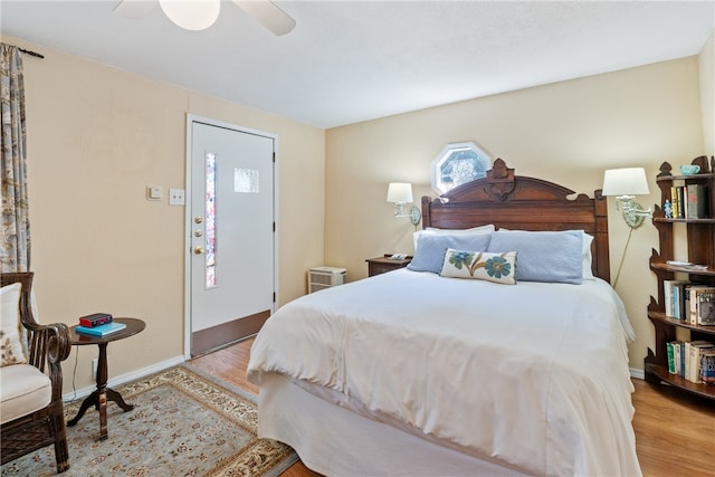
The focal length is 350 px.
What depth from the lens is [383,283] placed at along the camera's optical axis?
7.79 feet

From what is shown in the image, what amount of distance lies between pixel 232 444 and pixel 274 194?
8.24ft

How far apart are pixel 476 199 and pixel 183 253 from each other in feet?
8.90

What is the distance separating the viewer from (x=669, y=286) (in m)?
2.47

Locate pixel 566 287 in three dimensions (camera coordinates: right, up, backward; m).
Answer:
(1.36, -0.32, -2.24)

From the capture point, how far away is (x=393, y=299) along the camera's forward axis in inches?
74.5

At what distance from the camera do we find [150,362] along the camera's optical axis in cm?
282

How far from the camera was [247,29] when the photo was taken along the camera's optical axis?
2109 mm

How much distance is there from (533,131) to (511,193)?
0.58 m

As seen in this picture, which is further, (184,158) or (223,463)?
(184,158)

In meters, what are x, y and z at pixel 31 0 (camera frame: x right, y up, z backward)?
(-1.71, 1.25, -1.81)

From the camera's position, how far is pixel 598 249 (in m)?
2.76

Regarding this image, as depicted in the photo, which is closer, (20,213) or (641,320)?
(20,213)

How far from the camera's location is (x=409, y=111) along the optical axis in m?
3.73

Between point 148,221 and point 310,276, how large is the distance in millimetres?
1938

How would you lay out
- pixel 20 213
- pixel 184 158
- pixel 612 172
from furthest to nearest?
pixel 184 158 → pixel 612 172 → pixel 20 213

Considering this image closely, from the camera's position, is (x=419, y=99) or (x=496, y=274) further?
(x=419, y=99)

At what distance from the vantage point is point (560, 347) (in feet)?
4.02

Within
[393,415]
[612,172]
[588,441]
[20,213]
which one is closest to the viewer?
[588,441]

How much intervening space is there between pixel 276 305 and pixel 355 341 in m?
2.52

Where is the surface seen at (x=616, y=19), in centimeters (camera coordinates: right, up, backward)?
(152, 129, -203)

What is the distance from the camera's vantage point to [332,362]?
1.60 meters

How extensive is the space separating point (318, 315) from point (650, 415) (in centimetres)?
219
